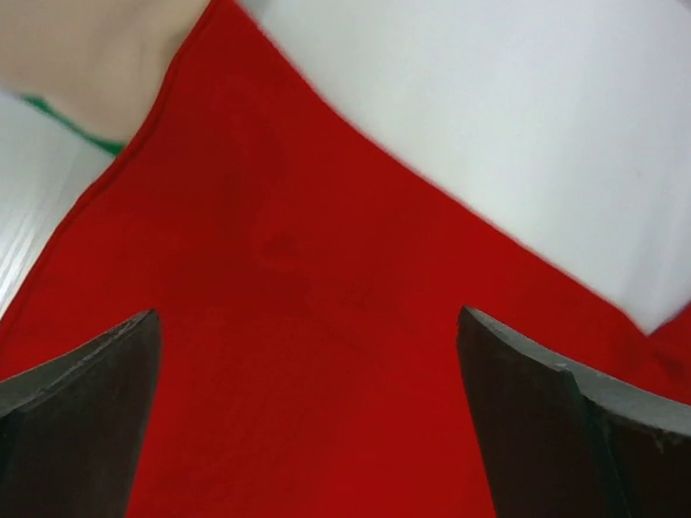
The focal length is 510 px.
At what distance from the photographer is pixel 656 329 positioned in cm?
39.8

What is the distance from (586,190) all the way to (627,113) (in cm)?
7.0

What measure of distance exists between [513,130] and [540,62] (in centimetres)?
5.2

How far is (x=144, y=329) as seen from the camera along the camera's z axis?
12.8 centimetres

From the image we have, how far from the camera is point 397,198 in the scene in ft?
1.01

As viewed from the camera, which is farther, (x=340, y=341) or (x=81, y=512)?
(x=340, y=341)

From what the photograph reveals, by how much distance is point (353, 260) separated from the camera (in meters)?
0.30

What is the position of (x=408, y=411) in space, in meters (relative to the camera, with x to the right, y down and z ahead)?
(0.038, 0.094, 0.313)

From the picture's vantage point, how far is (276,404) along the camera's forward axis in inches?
11.08

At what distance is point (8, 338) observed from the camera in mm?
229

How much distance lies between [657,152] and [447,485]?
291mm

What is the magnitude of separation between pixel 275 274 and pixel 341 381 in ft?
0.24

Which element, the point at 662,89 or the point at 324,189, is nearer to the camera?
the point at 324,189

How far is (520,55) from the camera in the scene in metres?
0.34

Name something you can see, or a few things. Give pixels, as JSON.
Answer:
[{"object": "beige cloth", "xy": [69, 38]}]

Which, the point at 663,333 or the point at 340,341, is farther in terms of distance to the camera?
the point at 663,333

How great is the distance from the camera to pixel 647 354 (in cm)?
39.2

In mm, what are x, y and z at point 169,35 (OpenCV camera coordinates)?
(-88, -111, 248)
